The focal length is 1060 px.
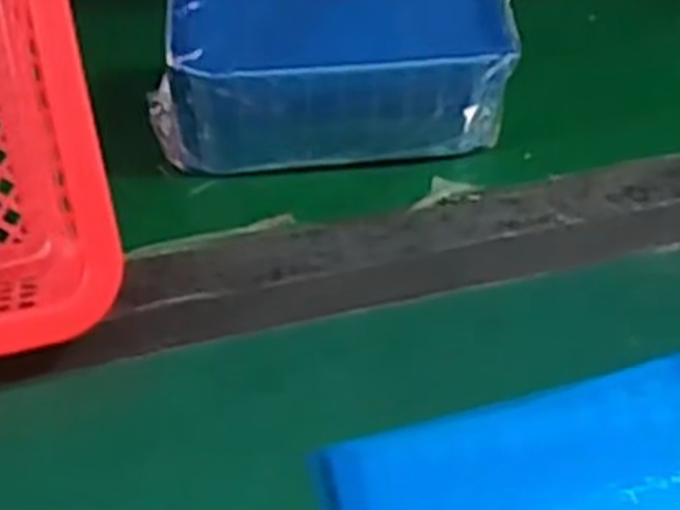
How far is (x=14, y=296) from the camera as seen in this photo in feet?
1.11

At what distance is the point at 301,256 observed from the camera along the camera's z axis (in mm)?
370

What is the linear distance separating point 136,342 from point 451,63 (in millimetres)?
144

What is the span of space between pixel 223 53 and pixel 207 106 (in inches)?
0.82

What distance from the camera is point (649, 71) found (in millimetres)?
448

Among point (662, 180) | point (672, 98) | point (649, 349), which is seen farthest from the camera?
point (672, 98)

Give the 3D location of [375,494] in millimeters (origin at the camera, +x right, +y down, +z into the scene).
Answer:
(10, 69, 306)

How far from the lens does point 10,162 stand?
1.210 feet

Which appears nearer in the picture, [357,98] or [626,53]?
[357,98]

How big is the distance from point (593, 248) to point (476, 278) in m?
0.04

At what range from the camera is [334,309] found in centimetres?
36.0

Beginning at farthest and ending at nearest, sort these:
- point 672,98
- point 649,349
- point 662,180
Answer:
point 672,98
point 662,180
point 649,349

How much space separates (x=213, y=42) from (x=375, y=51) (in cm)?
5.7

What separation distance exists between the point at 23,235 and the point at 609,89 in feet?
0.79

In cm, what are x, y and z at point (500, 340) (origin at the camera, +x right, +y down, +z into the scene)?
(5.3, 2.8, 34.9)

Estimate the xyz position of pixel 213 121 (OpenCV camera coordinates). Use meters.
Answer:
(-0.046, -0.048, 0.380)

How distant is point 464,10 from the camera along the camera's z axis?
38.3cm

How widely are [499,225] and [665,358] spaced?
0.246 ft

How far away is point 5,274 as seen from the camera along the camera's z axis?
14.24 inches

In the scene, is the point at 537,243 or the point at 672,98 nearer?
the point at 537,243

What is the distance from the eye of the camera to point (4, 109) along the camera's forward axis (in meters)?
0.37

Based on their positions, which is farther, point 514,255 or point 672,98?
point 672,98

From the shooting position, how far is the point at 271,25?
375 mm
